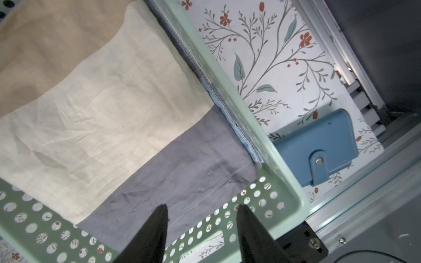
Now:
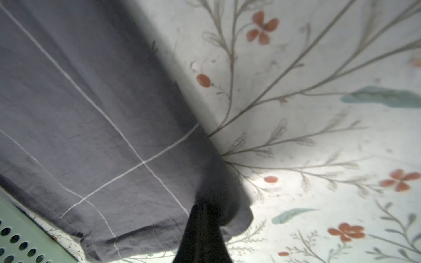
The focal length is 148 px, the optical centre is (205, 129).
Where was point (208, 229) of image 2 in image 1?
on the gripper
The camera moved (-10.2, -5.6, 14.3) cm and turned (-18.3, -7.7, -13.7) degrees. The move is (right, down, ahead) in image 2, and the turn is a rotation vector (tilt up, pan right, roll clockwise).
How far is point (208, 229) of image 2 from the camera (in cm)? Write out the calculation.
Match in image 1: it moves with the camera, so can't triangulate
Depth by eye ≈ 7.3 cm
